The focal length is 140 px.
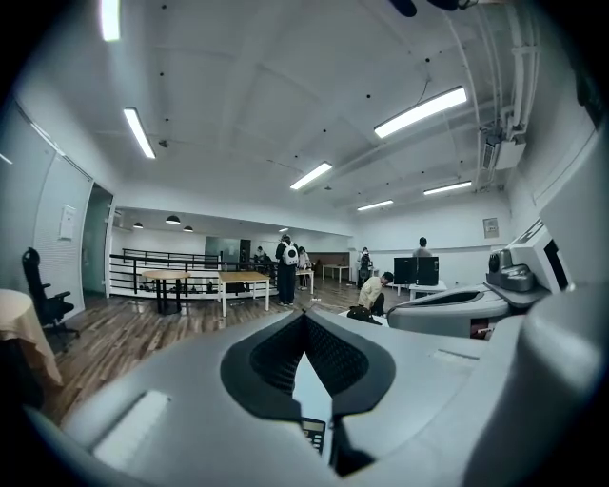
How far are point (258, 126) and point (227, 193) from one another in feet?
6.191

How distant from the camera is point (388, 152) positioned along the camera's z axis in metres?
2.514

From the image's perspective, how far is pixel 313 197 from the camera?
509.2cm

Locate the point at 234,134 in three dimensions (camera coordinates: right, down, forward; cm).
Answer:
(-141.6, -217.6, 237.2)

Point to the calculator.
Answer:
[312,435]

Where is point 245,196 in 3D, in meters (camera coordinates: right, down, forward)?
(-1.600, -1.226, 3.718)

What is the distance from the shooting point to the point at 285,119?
6.937 feet

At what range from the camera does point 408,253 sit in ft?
13.980

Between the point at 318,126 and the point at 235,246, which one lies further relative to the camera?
the point at 235,246

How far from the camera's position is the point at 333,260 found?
6.596m

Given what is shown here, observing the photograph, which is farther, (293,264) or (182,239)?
(182,239)

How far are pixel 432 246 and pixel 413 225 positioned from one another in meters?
0.947

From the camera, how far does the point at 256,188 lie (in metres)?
3.906

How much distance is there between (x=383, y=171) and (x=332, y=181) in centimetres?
142.2

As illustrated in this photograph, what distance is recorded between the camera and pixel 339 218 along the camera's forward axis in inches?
226.72

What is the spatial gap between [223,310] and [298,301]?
72.79 inches

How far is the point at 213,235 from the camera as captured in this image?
584.8cm

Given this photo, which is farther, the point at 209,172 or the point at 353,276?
the point at 353,276
